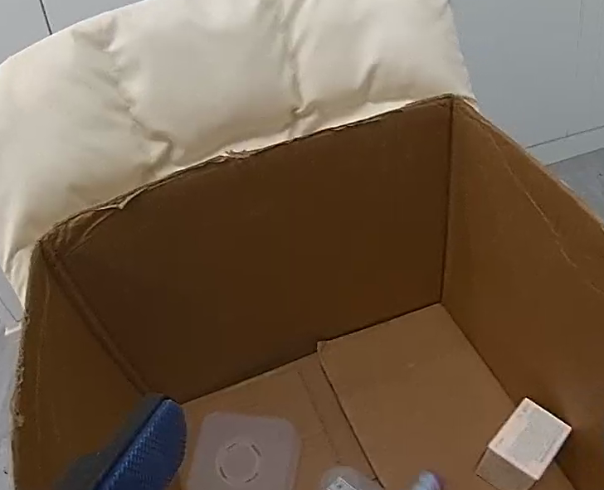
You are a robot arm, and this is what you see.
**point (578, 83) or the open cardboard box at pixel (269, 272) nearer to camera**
Closer: the open cardboard box at pixel (269, 272)

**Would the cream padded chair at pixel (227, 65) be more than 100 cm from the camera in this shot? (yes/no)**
no

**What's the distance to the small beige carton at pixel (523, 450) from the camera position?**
About 29.9 cm from the camera.

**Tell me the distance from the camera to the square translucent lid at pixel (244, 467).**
About 35.6 cm.

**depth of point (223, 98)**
Its depth is about 47.2 cm.

